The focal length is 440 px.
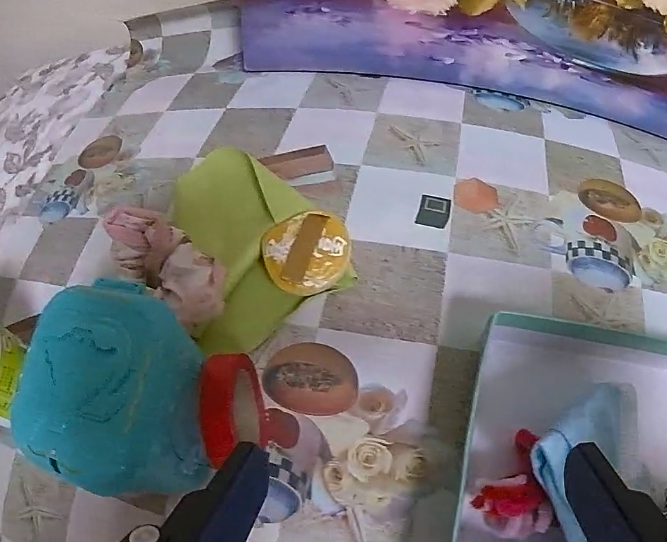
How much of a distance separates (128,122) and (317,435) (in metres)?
0.342

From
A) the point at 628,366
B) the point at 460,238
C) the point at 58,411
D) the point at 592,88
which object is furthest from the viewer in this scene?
the point at 592,88

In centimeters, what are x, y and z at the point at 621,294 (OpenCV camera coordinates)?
(17.9, 1.0, 22.9)

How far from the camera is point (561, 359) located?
0.210 m

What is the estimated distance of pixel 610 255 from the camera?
0.244 meters

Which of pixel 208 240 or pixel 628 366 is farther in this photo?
pixel 208 240

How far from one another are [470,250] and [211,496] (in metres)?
0.213

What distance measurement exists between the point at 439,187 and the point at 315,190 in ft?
0.273

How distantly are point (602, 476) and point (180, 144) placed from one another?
360 mm

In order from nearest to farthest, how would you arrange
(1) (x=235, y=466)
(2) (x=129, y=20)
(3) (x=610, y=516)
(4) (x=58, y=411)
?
(3) (x=610, y=516)
(1) (x=235, y=466)
(4) (x=58, y=411)
(2) (x=129, y=20)

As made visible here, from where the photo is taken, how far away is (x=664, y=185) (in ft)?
0.890

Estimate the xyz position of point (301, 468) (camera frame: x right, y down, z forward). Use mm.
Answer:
(-19, 98, 202)

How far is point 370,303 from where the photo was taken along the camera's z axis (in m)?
0.245

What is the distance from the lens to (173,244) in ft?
0.801

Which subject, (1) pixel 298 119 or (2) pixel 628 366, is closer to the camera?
(2) pixel 628 366

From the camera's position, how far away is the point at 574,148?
0.296m

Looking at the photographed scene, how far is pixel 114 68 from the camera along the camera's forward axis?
44.4cm

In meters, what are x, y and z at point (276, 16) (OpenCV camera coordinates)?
(-0.060, -0.227, 0.338)

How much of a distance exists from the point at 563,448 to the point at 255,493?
12.2 cm

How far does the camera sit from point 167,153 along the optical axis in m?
0.336

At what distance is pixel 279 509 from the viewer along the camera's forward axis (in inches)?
7.59

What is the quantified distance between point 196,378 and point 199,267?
79 millimetres

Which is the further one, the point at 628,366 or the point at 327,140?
the point at 327,140
